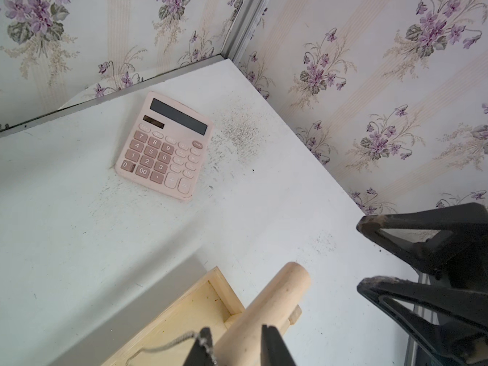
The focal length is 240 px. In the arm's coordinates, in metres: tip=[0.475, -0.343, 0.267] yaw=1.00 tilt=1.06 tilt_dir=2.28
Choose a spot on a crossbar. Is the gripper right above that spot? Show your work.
Crossbar: at (276, 294)
Where the gripper would land: (229, 339)
Error right in the picture: about 0.026 m
Error up in the picture: about 0.019 m
Picture right, in the arm's axes = (cos(yaw), sin(yaw)) = (cos(1.00), sin(1.00)) = (0.540, 0.841)
Picture up, in the arm's axes = (-sin(yaw), cos(yaw)) = (-0.841, 0.540)
Move = error right * picture right + error up * picture up = 0.026 * (0.540, 0.841) + 0.019 * (-0.841, 0.540) = (-0.002, 0.032) m
New position = tip + move = (0.475, -0.343) + (-0.002, 0.032) = (0.473, -0.311) m
Length of the move = sqrt((-0.002)^2 + 0.032^2) = 0.032 m
Lined up (within 0.02 m)? 0.032 >= 0.02, so no
